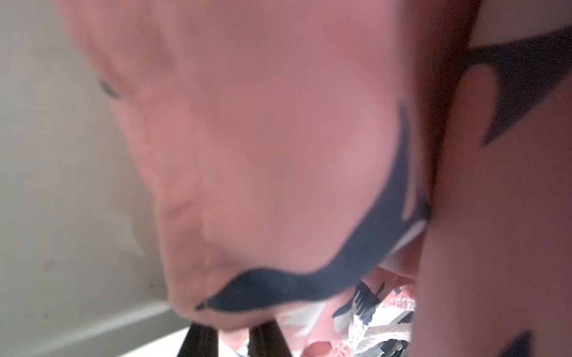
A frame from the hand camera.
What's the z-distance of point (9, 192) from the camera? Give it in cm. Just the number. 3.8
What's the range from the camera to point (145, 290)? Give it in cm. Just the number. 7.1
Point (276, 345) closer than point (57, 301)? True or false? false
How far back from the lens is point (65, 351)? Give it in cm. Just the number. 6.4
Distance of point (77, 341) from the lens? Give it in cm. Just the number. 6.4
